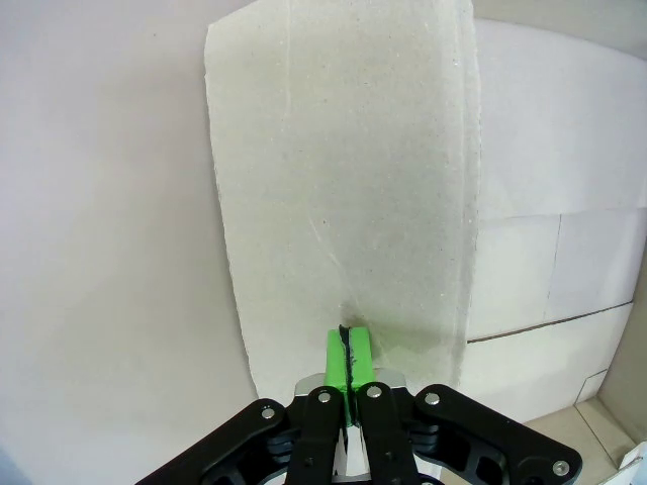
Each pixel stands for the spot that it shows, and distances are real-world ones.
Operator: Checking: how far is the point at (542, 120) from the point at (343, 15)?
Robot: 0.152 m
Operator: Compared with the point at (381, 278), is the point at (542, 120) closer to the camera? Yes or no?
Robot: No
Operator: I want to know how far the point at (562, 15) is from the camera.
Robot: 0.170 m
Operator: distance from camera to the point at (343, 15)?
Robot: 0.125 m
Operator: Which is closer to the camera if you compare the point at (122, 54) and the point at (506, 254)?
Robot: The point at (122, 54)
